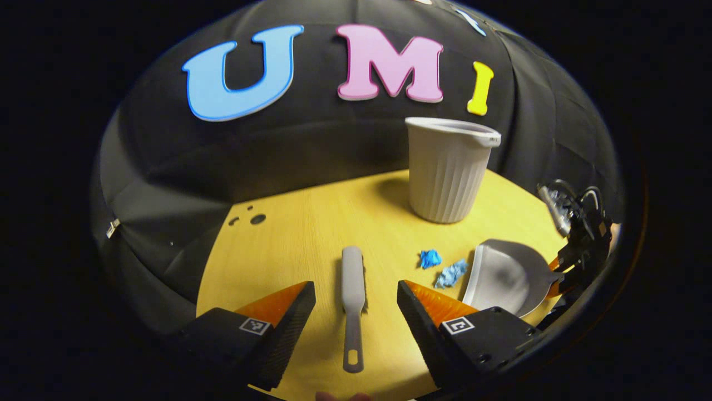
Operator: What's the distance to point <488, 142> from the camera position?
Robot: 23.1 cm.
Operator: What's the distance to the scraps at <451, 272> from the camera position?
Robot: 24.4 cm.
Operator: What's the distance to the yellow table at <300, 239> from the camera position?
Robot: 36.2 cm.
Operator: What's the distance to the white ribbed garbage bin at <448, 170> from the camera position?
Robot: 28.5 cm.
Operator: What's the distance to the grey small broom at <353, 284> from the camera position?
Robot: 21.3 cm.
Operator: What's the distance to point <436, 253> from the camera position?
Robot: 28.3 cm.
